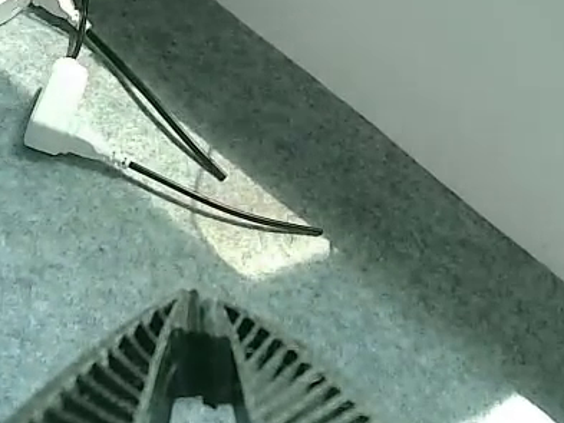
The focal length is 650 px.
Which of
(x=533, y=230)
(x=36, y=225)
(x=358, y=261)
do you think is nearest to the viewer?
(x=36, y=225)

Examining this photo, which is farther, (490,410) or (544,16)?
(490,410)

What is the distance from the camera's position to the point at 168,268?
1.183ft

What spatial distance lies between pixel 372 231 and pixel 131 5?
0.726ft

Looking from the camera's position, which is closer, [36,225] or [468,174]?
[36,225]

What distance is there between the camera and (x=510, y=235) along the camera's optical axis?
18.61 inches

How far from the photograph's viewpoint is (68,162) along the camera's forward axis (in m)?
0.36

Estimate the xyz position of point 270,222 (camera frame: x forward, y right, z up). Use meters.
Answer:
(0.396, -0.007, -0.007)

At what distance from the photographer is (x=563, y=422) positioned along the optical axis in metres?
0.42

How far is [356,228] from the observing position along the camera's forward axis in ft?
1.39

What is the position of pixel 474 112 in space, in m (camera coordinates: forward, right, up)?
(0.416, 0.122, 0.063)

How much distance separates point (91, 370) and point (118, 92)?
12.55 inches

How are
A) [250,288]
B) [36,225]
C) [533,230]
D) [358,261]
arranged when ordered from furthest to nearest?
[533,230] > [358,261] > [250,288] > [36,225]

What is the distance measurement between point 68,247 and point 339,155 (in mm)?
193

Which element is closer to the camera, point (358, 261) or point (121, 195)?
point (121, 195)

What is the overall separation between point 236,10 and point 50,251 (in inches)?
8.75

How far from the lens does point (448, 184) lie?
0.47 metres

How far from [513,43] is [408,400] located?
8.42 inches

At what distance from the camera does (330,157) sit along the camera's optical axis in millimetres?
441

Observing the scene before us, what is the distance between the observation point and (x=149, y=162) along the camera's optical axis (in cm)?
38.3

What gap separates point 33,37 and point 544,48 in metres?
0.30

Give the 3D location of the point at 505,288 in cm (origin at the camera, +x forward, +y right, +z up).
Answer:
(45.2, 15.2, -5.3)

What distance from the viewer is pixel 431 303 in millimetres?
422
